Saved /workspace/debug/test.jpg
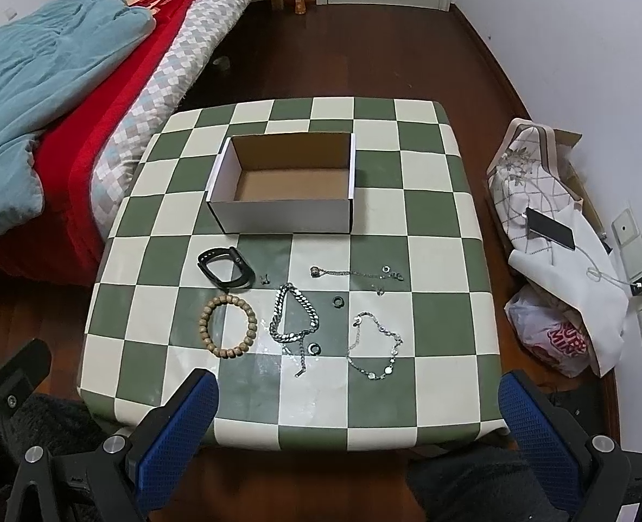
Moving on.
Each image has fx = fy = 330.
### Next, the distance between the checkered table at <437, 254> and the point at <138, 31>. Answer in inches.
40.6

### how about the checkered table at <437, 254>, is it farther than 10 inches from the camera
yes

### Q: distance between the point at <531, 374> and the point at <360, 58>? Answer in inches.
60.6

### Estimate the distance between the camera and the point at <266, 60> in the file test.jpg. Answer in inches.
58.3

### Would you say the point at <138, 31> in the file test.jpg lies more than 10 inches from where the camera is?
yes

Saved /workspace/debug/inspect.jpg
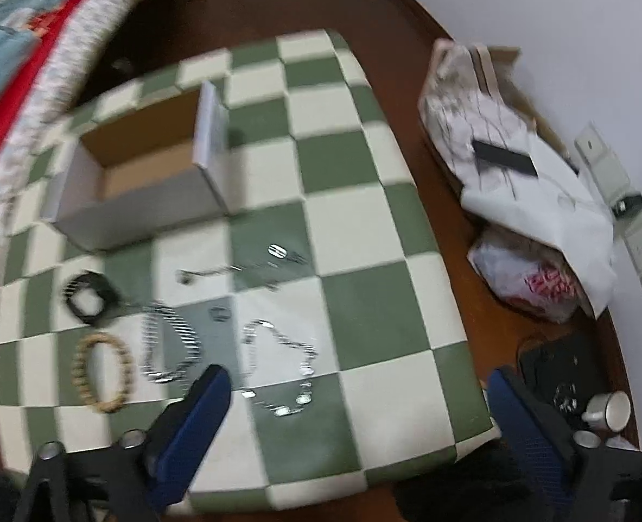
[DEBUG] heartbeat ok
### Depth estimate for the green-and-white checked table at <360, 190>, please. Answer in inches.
12.4

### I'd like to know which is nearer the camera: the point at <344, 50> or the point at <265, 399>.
point at <265, 399>

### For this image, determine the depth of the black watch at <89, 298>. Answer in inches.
11.4

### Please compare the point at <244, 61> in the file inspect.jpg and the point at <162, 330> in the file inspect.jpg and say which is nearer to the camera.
point at <162, 330> in the file inspect.jpg

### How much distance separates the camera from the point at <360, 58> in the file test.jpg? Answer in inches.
56.8

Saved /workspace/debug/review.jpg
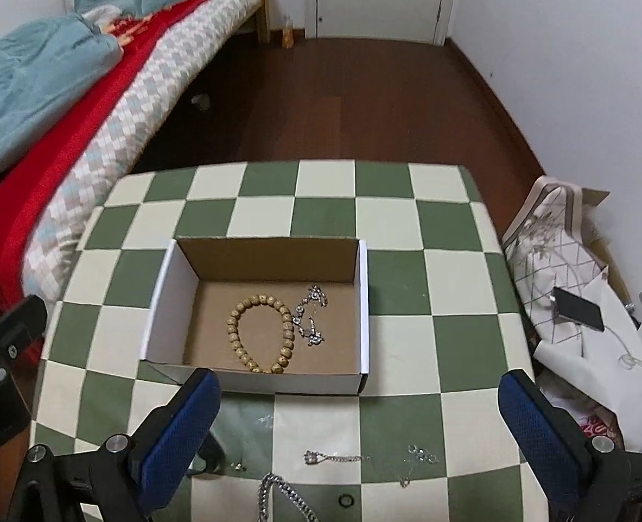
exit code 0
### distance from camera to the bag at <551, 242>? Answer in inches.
25.9

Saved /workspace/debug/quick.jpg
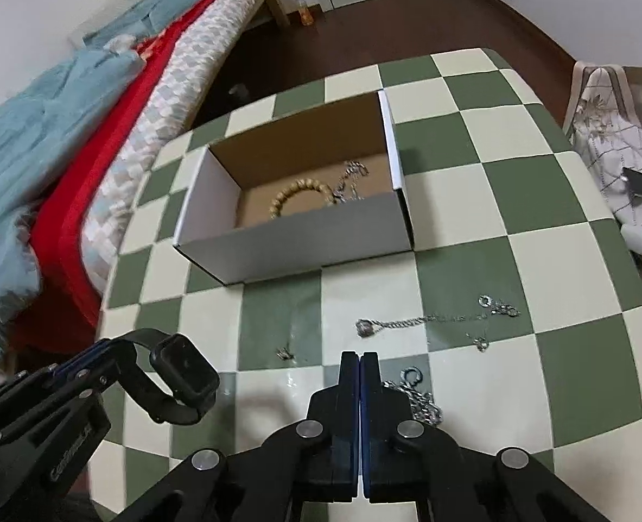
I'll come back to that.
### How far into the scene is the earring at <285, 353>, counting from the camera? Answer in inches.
9.9

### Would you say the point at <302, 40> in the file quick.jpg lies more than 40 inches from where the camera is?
yes

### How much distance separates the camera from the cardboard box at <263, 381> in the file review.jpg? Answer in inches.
9.8

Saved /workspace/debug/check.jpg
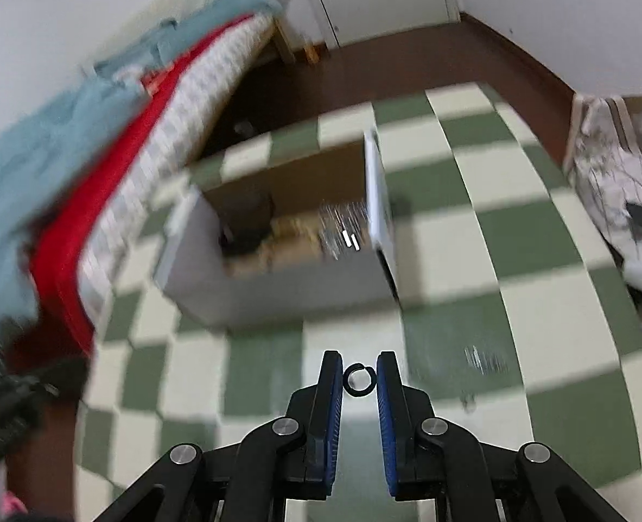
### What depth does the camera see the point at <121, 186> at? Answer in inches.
22.5

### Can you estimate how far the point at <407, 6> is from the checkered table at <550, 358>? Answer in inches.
91.8

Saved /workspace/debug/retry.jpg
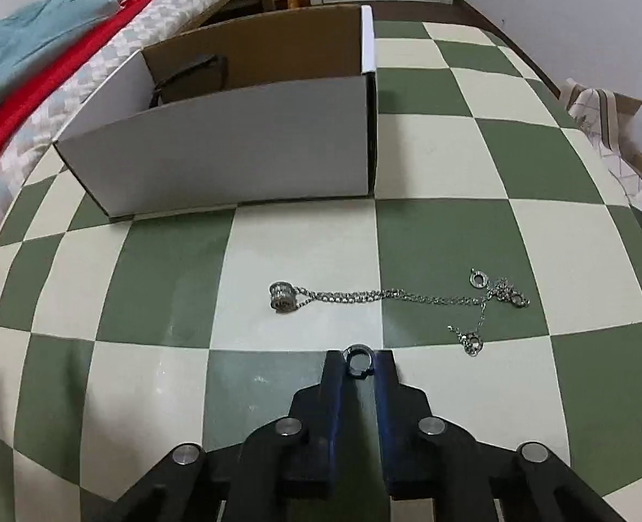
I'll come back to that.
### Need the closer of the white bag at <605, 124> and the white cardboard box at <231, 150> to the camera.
white cardboard box

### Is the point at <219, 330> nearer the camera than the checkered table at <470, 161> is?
yes

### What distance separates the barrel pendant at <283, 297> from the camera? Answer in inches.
5.7

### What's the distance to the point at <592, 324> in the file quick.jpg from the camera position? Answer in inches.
6.8

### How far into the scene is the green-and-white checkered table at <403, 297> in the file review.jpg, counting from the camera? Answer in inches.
13.2

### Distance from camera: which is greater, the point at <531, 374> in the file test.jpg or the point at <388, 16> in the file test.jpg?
point at <388, 16> in the file test.jpg

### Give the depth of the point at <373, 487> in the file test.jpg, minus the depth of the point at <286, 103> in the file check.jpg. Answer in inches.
-37.7

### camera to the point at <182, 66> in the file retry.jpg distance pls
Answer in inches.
8.5

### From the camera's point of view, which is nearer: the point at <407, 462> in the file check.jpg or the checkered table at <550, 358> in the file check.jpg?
point at <407, 462> in the file check.jpg

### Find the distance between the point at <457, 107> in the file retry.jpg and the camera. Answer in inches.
8.4

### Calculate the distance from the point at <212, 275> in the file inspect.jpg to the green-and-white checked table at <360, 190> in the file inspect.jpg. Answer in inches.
6.3

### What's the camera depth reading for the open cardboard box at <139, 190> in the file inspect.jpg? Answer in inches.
9.7

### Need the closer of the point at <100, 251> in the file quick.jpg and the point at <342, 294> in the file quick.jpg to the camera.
point at <342, 294> in the file quick.jpg

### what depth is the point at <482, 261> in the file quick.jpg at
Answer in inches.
9.0

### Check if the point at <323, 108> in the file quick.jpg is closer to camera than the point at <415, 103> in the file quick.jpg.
yes

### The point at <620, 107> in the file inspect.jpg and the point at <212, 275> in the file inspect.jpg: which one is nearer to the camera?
point at <212, 275> in the file inspect.jpg

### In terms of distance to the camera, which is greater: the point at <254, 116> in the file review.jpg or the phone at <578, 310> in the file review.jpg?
point at <254, 116> in the file review.jpg

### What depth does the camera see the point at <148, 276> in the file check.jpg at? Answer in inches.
15.4

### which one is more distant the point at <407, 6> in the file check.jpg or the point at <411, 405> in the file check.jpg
point at <407, 6> in the file check.jpg

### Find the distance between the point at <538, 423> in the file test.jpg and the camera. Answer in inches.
2.7

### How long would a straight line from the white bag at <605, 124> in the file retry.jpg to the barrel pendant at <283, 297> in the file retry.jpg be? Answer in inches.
30.8

